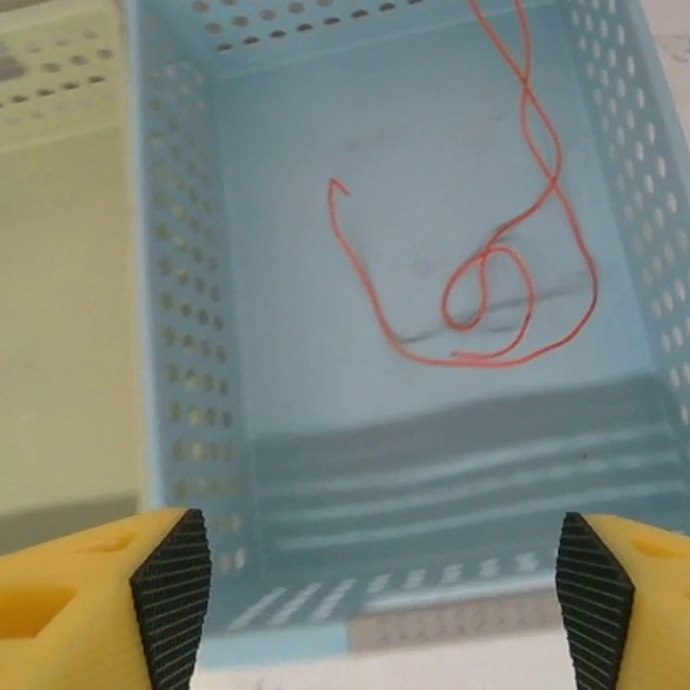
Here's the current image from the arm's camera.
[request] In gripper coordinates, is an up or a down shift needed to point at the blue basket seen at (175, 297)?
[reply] The gripper should go down.
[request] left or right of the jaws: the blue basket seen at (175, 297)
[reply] Left, I think.
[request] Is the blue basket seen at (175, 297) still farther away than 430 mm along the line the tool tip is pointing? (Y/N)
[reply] N
